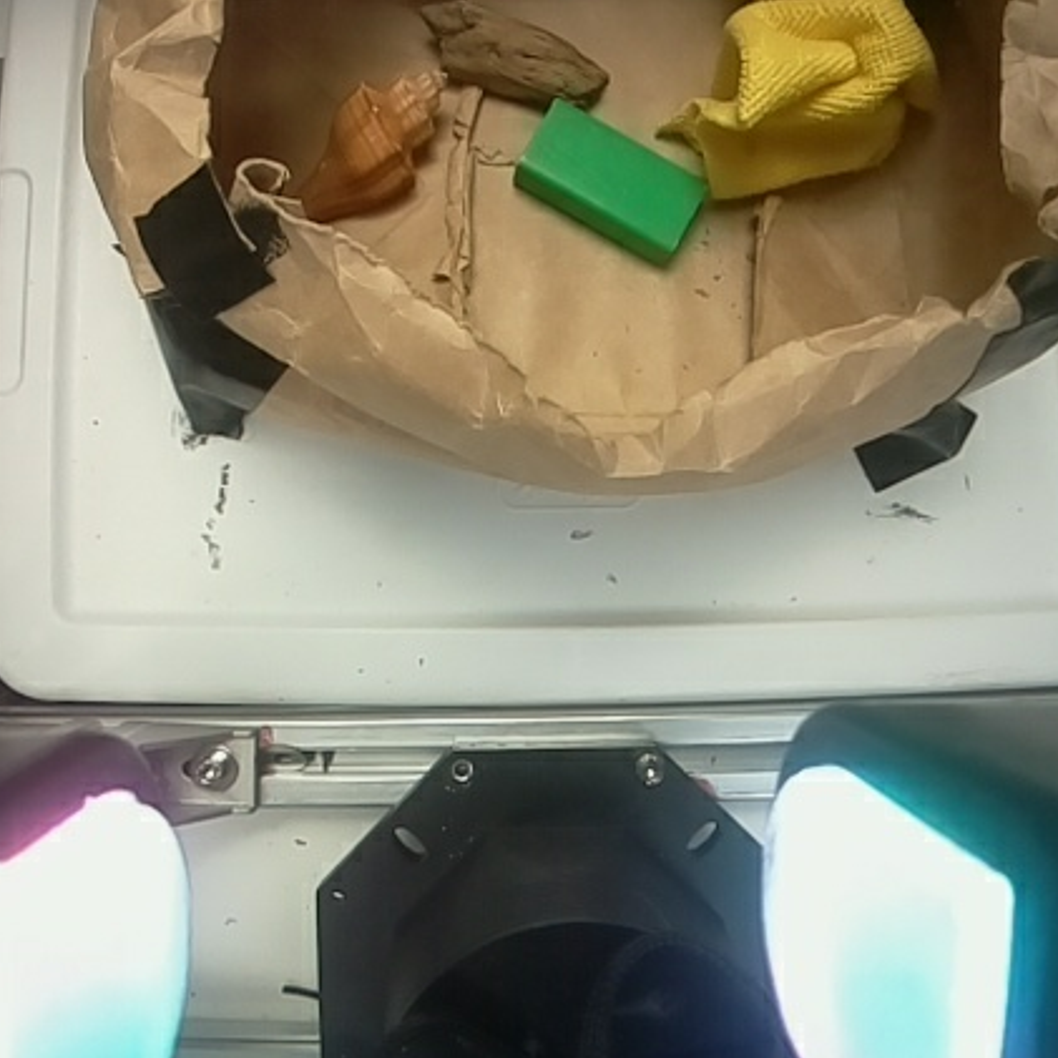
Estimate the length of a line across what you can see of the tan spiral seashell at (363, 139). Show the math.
True span ≈ 2.9 cm
Edge pixels: (333, 124), (414, 164)
Apparent span = √((414 − 333)² + (164 − 124)²) = 90 px
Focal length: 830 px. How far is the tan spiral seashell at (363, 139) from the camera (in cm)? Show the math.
Depth = focal length × true span ÷ apparent span = 830 × 2.9 ÷ 90 = 26.7 cm
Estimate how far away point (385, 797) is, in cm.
27.3
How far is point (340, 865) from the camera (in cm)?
26.1
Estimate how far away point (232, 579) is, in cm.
28.0
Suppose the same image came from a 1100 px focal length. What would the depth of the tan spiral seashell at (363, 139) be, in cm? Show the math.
Depth = focal length × true span ÷ apparent span = 1100 × 2.9 ÷ 90 = 35.4 cm
